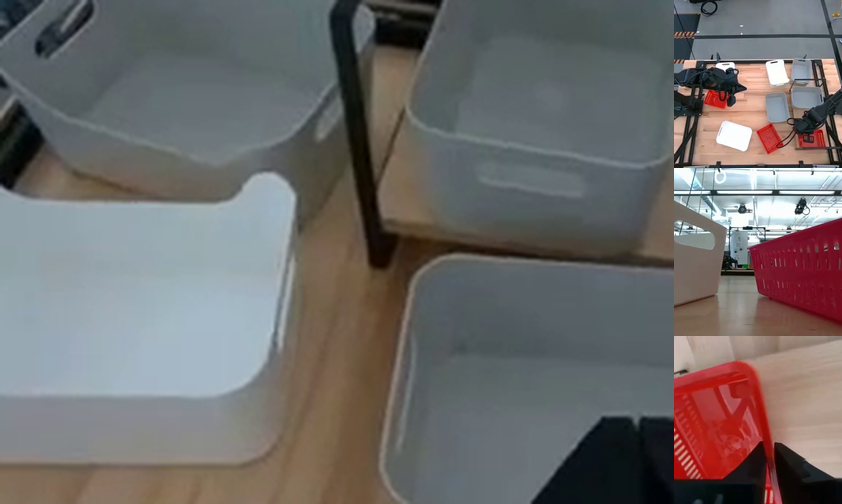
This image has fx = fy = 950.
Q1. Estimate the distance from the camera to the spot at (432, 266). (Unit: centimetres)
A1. 47.3

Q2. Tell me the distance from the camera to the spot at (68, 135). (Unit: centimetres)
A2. 62.6

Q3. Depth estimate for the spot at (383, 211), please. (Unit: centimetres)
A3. 54.3

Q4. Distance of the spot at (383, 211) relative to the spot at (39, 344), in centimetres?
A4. 20.0

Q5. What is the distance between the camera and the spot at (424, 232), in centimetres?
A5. 53.9

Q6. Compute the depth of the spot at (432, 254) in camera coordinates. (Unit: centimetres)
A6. 57.9

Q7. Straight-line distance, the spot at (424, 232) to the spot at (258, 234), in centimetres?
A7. 9.0

